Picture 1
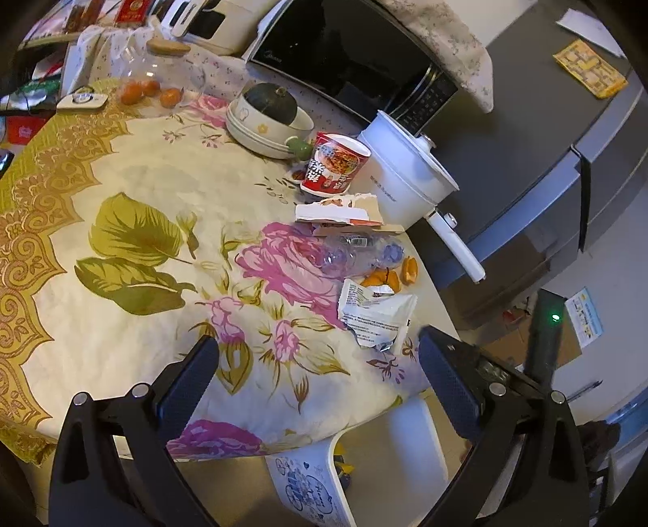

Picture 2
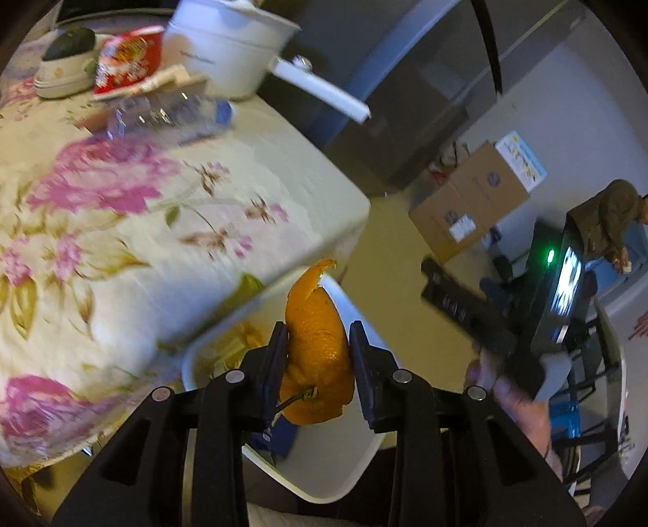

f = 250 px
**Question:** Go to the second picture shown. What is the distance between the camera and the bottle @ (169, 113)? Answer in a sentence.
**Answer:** Seen from the camera, the bottle @ (169, 113) lies at a depth of 20.5 cm.

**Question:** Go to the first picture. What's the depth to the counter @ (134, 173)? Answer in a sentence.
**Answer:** The counter @ (134, 173) is at a depth of 22.0 cm.

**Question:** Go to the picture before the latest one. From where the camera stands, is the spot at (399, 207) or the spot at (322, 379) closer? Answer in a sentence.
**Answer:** Depth-wise, of the spot at (399, 207) and the spot at (322, 379), the nearer is the spot at (322, 379).

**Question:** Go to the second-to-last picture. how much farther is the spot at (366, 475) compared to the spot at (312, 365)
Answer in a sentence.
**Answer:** Measured from the camera, the spot at (366, 475) sits behind the spot at (312, 365) by 17.2 cm.

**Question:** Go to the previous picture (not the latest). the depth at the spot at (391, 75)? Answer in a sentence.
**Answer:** The camera depth at the spot at (391, 75) is 42.0 cm.

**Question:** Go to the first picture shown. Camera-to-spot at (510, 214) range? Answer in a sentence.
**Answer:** The depth of the spot at (510, 214) is 46.6 cm.

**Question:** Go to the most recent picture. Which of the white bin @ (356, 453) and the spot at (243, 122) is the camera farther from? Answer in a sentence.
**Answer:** Between the white bin @ (356, 453) and the spot at (243, 122), the one lying at greater depth is the spot at (243, 122).

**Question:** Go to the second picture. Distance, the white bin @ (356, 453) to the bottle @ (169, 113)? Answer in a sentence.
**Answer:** The bottle @ (169, 113) lies at a distance from the white bin @ (356, 453) of about 45.1 cm.

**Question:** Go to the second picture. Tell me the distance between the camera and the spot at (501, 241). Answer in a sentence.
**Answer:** The camera is separated from the spot at (501, 241) by 202.4 cm.

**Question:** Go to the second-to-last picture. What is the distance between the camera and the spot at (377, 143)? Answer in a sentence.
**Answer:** The distance between the lens and the spot at (377, 143) is 40.2 cm.

